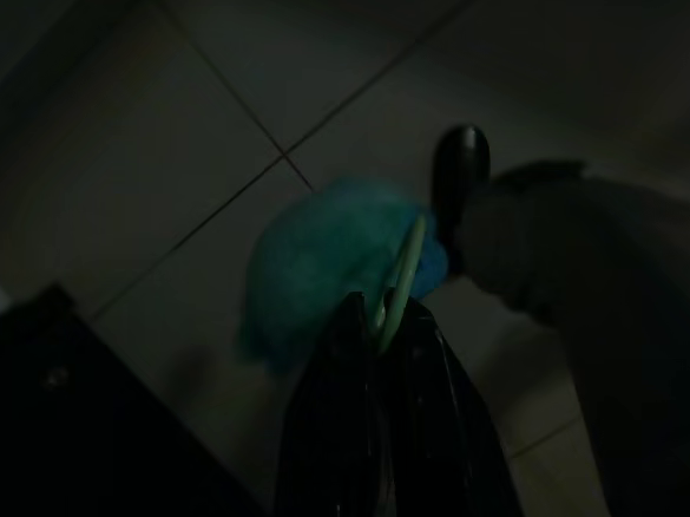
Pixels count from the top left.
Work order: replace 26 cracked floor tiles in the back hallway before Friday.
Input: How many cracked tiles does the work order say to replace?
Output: The work order says to replace 26 cracked tiles.
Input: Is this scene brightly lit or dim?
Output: It is very dim, with most of the picture in deep shadow.
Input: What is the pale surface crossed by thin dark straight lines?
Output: A tiled floor
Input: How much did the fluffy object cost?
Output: The photo can't tell me what it cost.
Input: I need the depth offset of the spot at <323, 93> relative to the teal fluffy fob seen at <321, 276>, please. Tell me briefly.
Output: Looks like 461 mm.
